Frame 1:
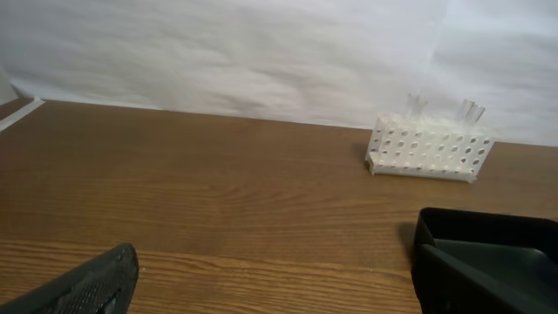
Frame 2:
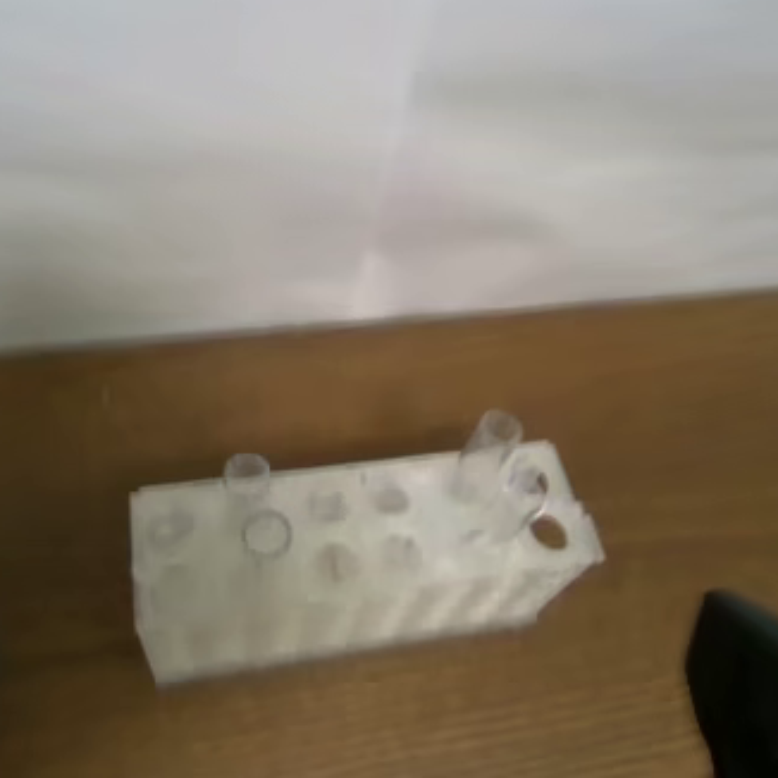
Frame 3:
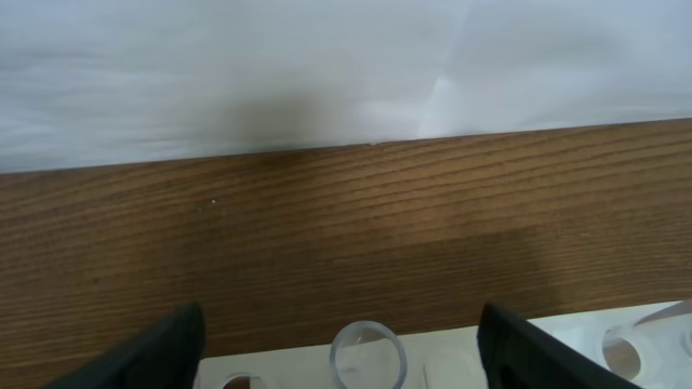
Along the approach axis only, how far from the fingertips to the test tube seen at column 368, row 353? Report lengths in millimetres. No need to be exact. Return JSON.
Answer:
{"value_mm": 61}
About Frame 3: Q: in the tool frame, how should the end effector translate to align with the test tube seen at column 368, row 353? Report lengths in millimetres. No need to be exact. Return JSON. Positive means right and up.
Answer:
{"right_mm": 12, "up_mm": -86}
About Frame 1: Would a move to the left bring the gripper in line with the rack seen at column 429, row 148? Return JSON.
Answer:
{"value": false}
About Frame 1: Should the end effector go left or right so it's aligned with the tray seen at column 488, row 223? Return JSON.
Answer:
{"value": "right"}
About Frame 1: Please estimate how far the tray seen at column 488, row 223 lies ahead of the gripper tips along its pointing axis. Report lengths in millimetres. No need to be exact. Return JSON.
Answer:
{"value_mm": 208}
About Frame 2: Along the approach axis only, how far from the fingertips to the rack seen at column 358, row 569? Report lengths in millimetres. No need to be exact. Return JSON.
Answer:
{"value_mm": 158}
